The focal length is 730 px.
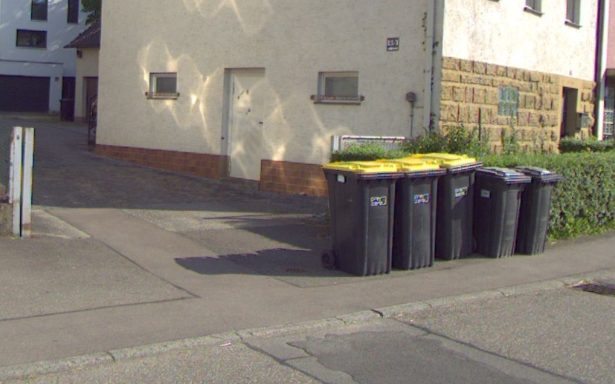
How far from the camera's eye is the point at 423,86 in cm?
1154

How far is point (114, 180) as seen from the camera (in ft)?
41.6

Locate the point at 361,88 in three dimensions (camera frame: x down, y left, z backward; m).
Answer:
(-1.62, -0.84, -12.22)

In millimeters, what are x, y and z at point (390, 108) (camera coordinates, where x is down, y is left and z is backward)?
(-1274, -1262, -11953)

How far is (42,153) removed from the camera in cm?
1523

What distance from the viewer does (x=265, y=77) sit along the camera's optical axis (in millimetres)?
13290

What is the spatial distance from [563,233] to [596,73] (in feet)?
28.5

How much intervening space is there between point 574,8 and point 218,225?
10361mm

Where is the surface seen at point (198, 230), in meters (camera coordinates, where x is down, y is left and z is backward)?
(0.47, 1.36, -9.12)

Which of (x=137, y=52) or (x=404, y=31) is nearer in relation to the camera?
(x=404, y=31)

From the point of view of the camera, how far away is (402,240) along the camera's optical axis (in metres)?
7.95

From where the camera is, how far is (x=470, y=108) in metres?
12.5

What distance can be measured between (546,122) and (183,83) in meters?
7.21

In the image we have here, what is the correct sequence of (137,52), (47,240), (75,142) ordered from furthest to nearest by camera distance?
(75,142) → (137,52) → (47,240)

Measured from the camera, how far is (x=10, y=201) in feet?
25.5

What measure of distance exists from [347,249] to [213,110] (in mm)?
7151

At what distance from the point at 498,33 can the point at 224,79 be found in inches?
193

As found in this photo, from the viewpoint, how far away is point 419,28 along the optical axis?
1153 cm

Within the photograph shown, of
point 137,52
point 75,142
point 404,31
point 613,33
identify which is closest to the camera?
point 404,31

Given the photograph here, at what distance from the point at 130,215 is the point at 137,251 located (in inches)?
89.5

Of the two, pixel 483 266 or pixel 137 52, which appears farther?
pixel 137 52

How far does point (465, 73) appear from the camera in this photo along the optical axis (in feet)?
40.2
